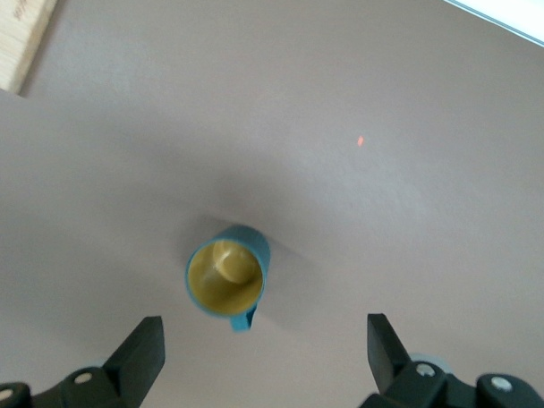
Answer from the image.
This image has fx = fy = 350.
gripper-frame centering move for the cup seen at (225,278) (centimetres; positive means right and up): (-6.5, -7.6)
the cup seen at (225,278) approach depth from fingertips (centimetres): 26.3
